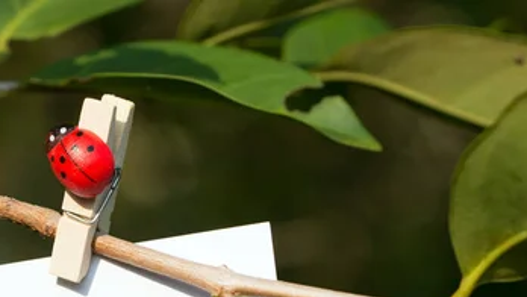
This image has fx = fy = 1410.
Is the green leaf at pixel (211, 78) at less than 200 mm from the camera?
Options: Yes | No
Answer: No
ok so the clothespin spring at pixel (103, 203) and point (408, 75), which one is further away from the camera in this shot
Options: point (408, 75) | the clothespin spring at pixel (103, 203)
Answer: point (408, 75)
From the camera, how far is the wooden clothespin at pixel (84, 209)?
Options: 390 mm | 269 mm | 567 mm
Answer: 269 mm
